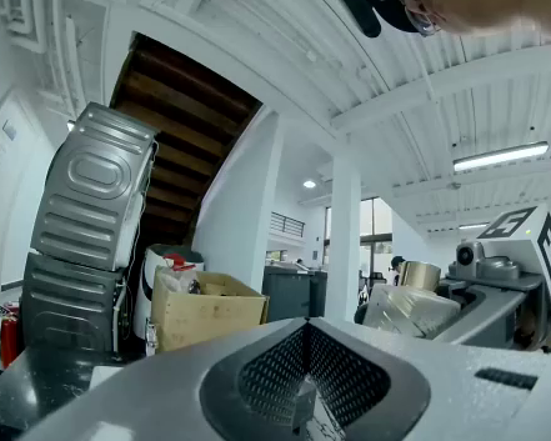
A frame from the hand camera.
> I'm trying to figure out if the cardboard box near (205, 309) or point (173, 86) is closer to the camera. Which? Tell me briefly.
The cardboard box near (205, 309) is in front.
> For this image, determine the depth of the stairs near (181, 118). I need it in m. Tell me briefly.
Its depth is about 1.67m.
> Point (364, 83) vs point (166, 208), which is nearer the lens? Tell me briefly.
Point (364, 83) is nearer.
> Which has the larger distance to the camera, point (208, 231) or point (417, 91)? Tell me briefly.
That would be point (208, 231).
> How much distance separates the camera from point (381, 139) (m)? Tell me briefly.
It's roughly 1.96m from the lens.
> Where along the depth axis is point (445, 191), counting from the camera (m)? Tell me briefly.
Its depth is about 2.62m.
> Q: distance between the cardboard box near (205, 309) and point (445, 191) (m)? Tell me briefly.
Roughly 4.00m in a straight line.
